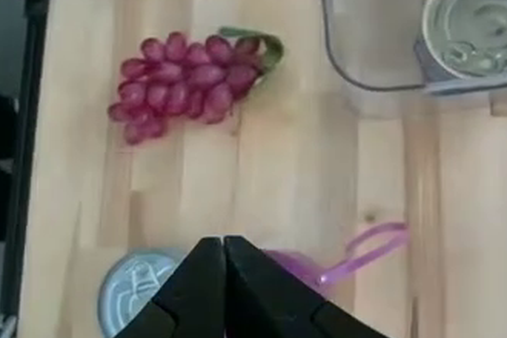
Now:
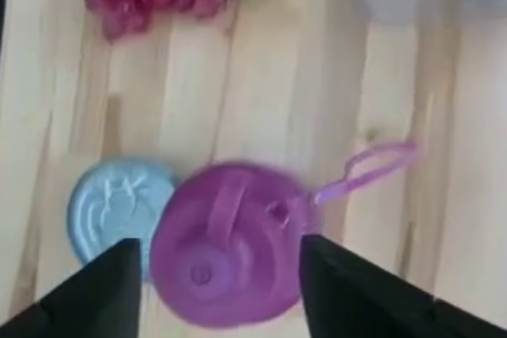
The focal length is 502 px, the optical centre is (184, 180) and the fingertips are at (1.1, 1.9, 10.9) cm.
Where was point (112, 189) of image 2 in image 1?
[139, 279]
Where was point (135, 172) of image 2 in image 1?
[160, 263]
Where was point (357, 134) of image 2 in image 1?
[357, 217]
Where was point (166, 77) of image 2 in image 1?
[182, 174]
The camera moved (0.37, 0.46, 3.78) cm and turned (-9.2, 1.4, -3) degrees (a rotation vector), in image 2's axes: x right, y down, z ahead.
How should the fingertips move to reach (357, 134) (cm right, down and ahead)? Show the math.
Match in image 1: (357, 217)
Lens distortion: small, but the point shifts too little to triangulate reliably
Depth ≈ 32.6 cm
Right of the camera = (x - centre x) × depth / focal length = (357 - 184) × 32.6 / 502 = 11.2 cm
Down from the camera = (y - centre y) × depth / focal length = (134 - 180) × 32.6 / 502 = -3.0 cm
From the fingertips = (right, down, depth) - fingertips = (11.2, -3.0, 32.6) - (1.1, 1.9, 10.9) = (10.1, -4.9, 21.7) cm
Between the fingers? no
